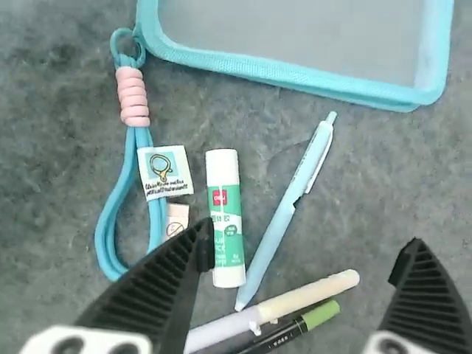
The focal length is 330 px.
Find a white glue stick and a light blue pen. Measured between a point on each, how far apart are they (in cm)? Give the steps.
White glue stick: pixel (223, 215), depth ≈ 19.4 cm
Light blue pen: pixel (289, 209), depth ≈ 21.4 cm
Difference across the image ≈ 4.2 cm
Depth difference = 21.4 - 19.4 = 2.0 cm
Distance = sqrt(difference across the image^2 + depth difference^2) = sqrt(4.2^2 + 2.0^2) = 4.7 cm
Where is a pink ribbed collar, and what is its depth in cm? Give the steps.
Location: (133, 96)
Edge pixels: (128, 66), (136, 126)
Apparent span = sqrt((136 - 128)^2 + (126 - 66)^2) = 61 px
True span ≈ 3.5 cm
Distance from the camera = focal length * true span / apparent span = 330 * 3.5 / 61 = 18.9 cm
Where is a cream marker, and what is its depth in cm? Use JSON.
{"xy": [299, 297], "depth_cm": 21.2}
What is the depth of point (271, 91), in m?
0.22
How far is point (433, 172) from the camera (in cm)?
25.0
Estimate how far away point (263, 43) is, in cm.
22.5
